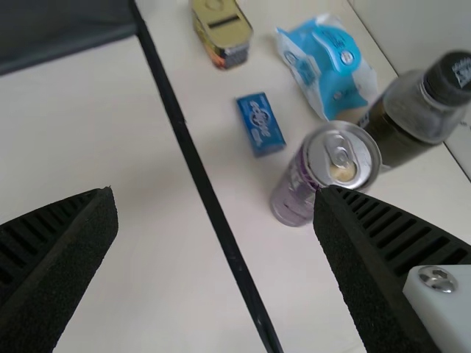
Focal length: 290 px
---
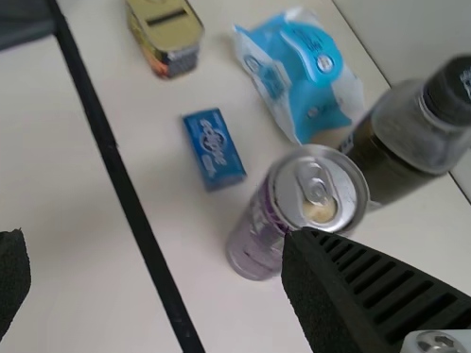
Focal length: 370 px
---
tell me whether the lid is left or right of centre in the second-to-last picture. right
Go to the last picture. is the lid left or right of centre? right
